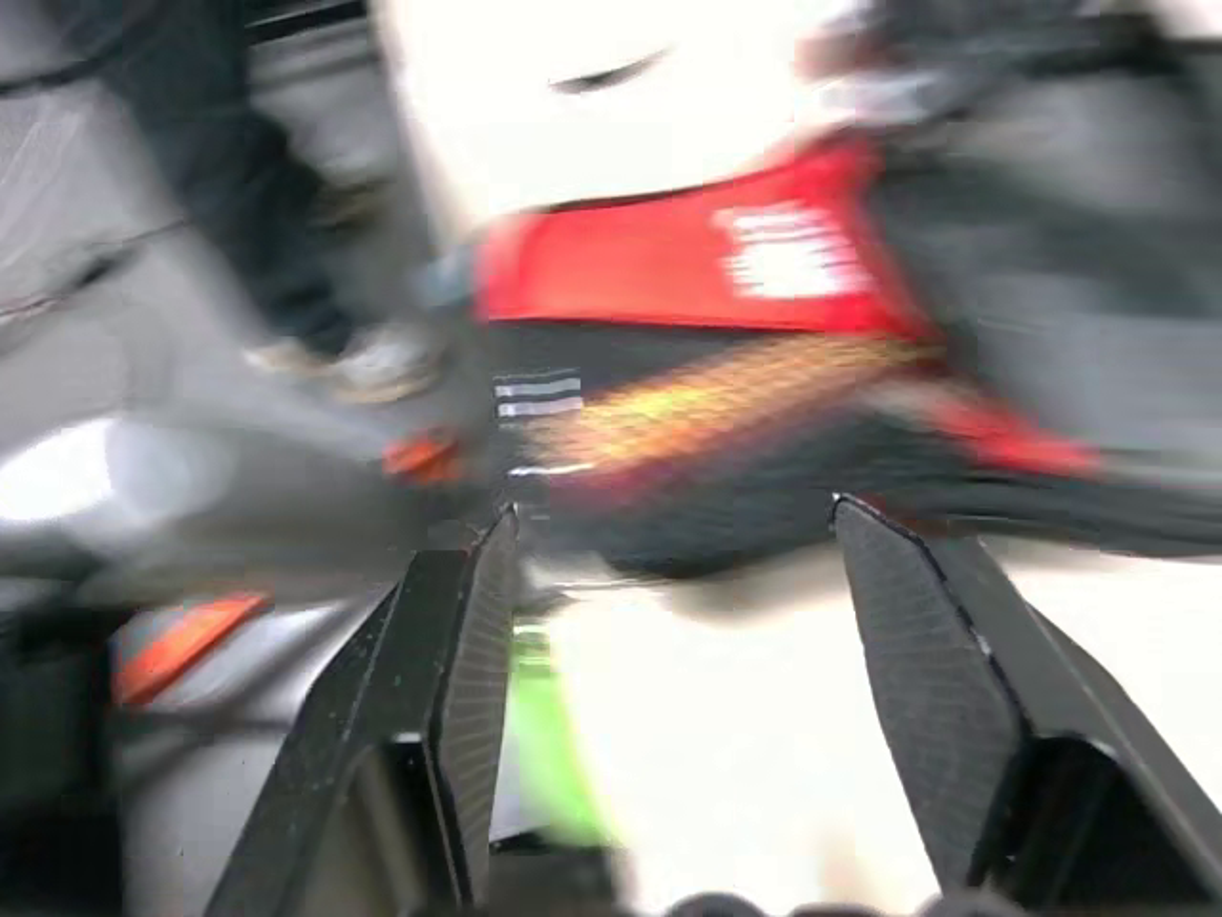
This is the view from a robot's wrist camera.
Measure the width of the white logo at 791,256 from the image. -> 36 millimeters
